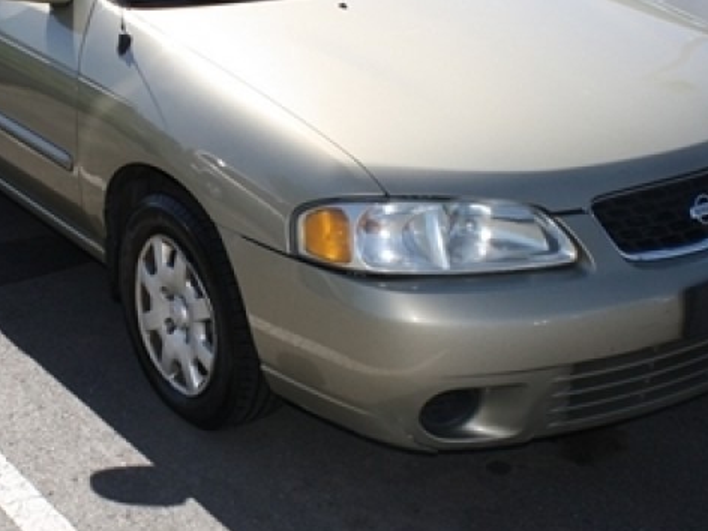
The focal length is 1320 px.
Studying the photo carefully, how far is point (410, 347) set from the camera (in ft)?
9.90

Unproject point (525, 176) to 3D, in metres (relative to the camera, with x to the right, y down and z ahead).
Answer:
(0.39, -0.21, 3.12)

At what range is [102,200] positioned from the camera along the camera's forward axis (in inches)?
151

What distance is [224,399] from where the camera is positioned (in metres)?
3.54

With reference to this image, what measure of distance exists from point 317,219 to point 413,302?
0.97 ft

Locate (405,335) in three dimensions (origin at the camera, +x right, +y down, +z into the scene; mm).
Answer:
(114, 157, 3015)

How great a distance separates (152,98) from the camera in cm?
351

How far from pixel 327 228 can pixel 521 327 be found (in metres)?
0.49

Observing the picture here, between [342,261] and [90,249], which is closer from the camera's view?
[342,261]

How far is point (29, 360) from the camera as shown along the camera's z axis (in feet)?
13.6

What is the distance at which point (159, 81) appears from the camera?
138 inches

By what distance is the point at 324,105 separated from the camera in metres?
3.25

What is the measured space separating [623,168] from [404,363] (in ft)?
2.34

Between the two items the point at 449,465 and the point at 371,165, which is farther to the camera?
the point at 449,465

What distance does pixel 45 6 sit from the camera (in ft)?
13.0

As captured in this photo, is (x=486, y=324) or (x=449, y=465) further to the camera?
(x=449, y=465)

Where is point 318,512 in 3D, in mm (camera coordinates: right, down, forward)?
(-93, 639, 3447)

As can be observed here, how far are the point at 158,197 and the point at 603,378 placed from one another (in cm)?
124

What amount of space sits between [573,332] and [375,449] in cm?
90

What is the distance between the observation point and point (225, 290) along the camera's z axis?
3370 millimetres

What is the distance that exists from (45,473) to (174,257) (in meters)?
0.68
